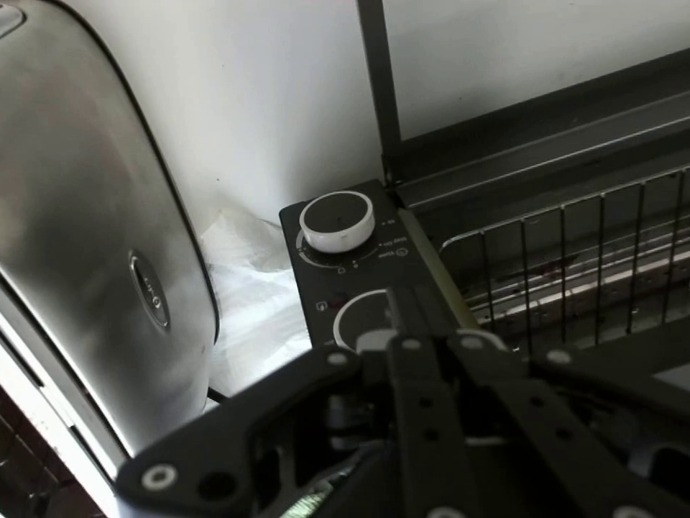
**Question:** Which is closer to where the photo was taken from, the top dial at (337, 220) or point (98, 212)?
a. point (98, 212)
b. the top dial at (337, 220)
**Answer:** a

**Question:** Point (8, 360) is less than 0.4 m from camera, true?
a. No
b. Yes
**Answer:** b

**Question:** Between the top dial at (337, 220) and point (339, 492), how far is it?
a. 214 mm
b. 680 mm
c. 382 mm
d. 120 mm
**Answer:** a

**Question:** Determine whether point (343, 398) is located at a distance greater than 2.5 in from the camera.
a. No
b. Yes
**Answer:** b

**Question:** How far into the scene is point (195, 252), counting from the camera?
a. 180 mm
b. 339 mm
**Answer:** b

